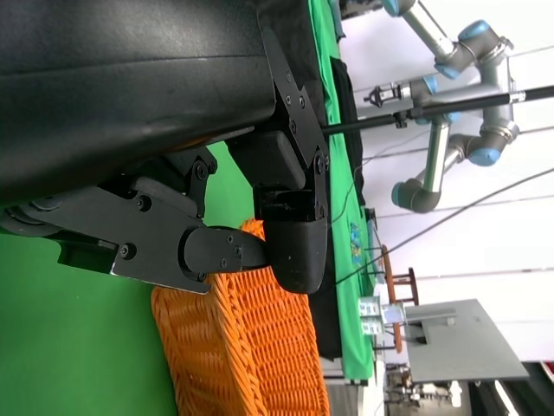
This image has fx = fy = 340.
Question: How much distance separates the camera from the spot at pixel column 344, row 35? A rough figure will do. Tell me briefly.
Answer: 1616mm, roughly.

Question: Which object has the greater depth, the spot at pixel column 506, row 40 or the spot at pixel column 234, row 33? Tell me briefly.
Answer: Farther: the spot at pixel column 506, row 40

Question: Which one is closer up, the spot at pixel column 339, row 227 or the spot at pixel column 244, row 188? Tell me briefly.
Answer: The spot at pixel column 244, row 188 is closer to the camera.

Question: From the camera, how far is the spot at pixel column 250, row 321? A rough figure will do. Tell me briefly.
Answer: The spot at pixel column 250, row 321 sits about 396mm away.

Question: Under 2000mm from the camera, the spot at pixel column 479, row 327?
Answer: yes

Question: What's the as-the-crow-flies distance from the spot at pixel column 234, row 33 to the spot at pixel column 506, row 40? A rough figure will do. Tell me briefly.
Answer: It comes to 1696mm.

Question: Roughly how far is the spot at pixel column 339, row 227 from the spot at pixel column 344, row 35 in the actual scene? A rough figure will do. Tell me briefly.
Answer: 1157mm

